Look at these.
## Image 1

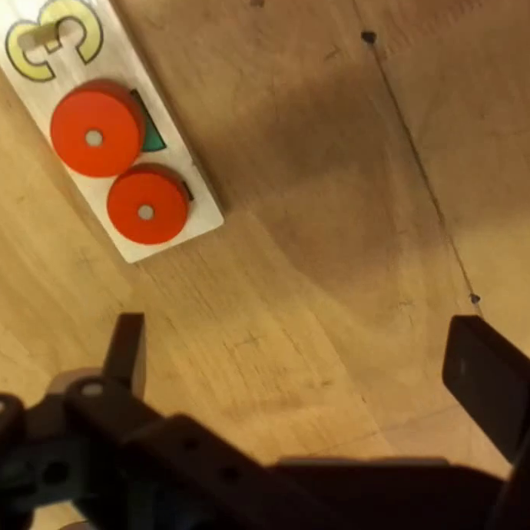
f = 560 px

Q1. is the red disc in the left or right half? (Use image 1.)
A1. left

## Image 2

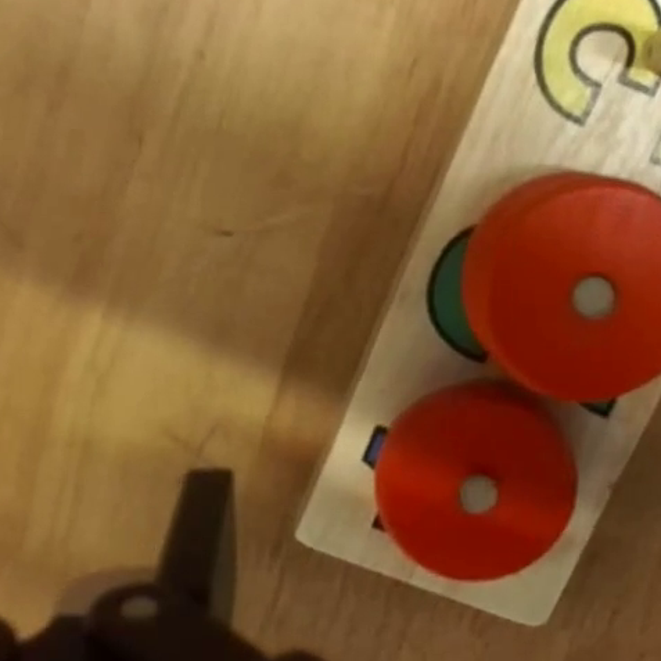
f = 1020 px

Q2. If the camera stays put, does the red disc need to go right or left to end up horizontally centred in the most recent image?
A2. left

